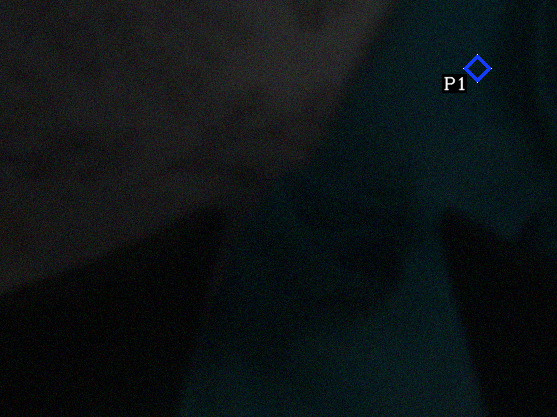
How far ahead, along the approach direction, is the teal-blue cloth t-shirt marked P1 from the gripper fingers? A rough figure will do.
roughly 5 cm
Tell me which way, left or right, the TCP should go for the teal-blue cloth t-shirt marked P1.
right
